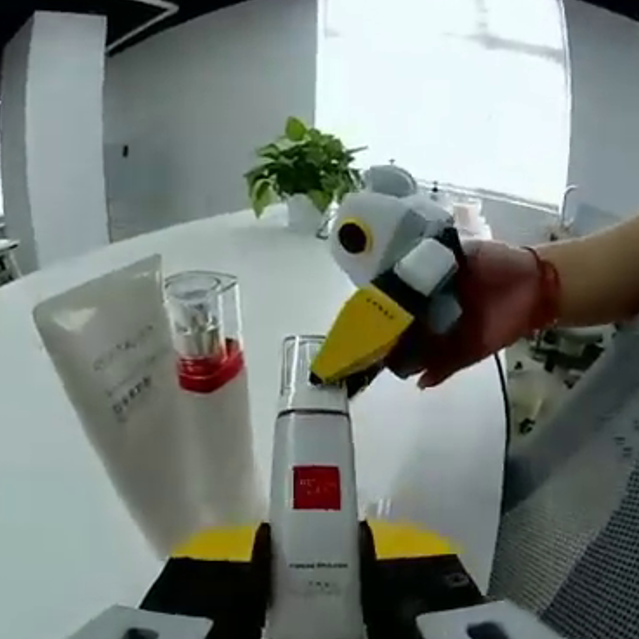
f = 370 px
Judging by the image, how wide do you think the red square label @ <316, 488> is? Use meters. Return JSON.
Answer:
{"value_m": 0.014}
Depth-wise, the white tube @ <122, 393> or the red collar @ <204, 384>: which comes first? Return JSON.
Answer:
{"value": "white tube"}
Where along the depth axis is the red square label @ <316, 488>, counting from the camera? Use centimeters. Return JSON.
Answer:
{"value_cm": 10.8}
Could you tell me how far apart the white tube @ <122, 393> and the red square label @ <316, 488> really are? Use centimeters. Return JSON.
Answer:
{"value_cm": 7.7}
